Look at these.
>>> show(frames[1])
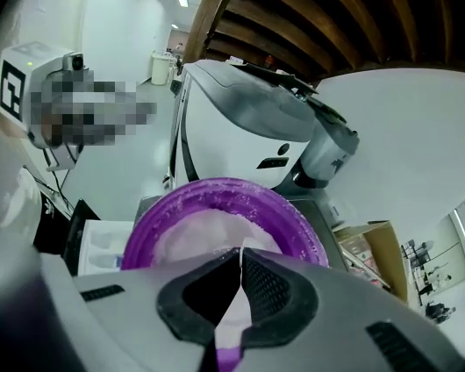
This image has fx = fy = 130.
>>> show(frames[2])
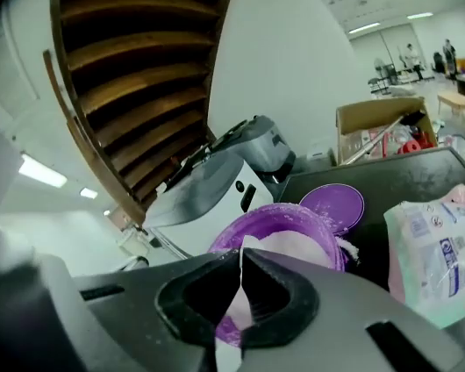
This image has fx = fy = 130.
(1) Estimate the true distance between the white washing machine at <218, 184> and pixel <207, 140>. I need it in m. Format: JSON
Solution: {"result_m": 1.603}
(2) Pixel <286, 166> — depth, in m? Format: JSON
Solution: {"result_m": 1.027}
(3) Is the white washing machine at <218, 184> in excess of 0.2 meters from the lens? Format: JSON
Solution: {"result": true}
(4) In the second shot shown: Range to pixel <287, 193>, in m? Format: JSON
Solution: {"result_m": 0.443}
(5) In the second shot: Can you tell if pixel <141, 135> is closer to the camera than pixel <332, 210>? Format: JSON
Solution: {"result": false}
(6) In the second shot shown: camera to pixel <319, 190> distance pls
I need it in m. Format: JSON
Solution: {"result_m": 0.338}
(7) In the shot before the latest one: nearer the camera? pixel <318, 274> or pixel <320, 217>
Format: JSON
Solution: {"result": "pixel <318, 274>"}
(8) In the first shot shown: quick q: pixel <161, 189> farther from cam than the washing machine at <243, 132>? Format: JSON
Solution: {"result": true}
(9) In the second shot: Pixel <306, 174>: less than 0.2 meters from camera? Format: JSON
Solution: {"result": false}
